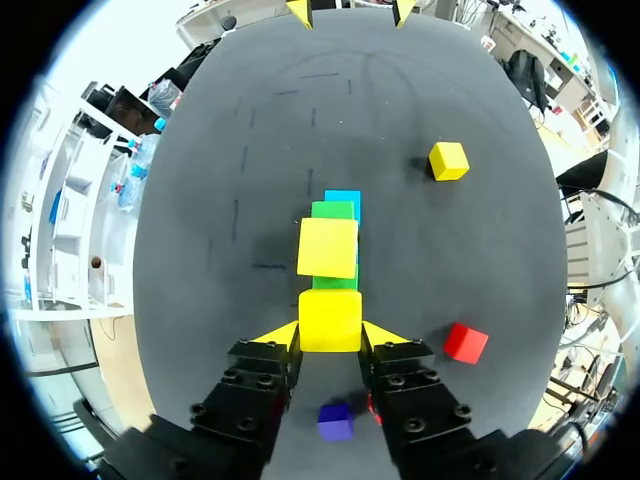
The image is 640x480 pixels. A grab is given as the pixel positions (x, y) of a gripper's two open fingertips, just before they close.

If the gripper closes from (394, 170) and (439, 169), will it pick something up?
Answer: No

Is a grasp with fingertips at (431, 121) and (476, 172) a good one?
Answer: No

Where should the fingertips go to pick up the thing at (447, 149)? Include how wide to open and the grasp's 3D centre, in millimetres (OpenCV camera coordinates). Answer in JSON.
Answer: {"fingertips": [[430, 138], [455, 197]], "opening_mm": 74, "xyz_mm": [121, -84, 190]}

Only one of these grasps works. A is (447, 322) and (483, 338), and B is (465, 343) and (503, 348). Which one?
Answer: A

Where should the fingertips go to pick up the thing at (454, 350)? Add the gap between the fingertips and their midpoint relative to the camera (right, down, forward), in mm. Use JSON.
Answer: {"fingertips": [[451, 370], [482, 315]], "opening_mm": 65, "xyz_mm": [141, 101, 163]}

